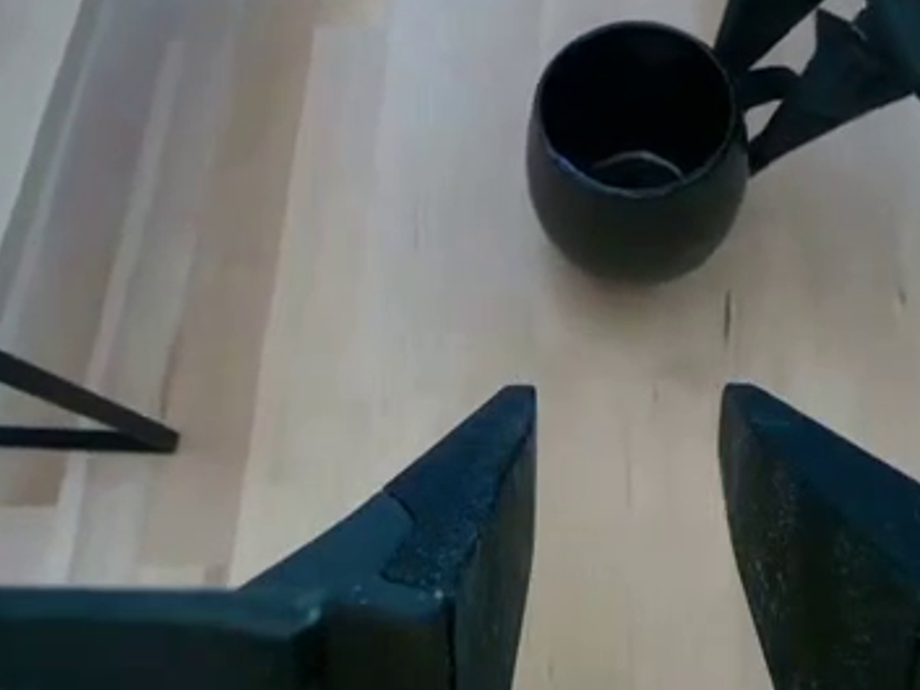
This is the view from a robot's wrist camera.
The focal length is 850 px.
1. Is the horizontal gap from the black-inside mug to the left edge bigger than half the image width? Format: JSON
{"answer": "yes"}
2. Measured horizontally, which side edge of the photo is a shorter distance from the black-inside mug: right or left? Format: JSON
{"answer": "right"}
